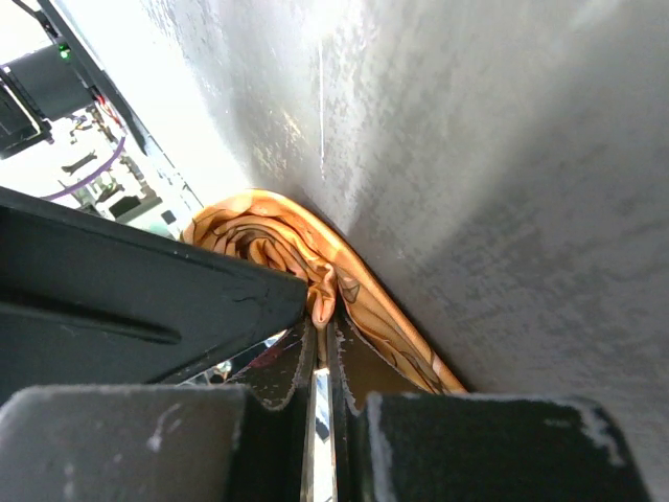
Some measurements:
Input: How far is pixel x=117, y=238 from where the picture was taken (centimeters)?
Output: About 9.6 centimeters
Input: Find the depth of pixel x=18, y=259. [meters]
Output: About 0.090 meters
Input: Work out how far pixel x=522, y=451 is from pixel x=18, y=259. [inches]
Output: About 4.1 inches
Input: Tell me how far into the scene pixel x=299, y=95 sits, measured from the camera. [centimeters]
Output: About 7.8 centimeters
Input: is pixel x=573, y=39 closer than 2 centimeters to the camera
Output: No
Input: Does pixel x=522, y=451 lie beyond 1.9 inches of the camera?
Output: No
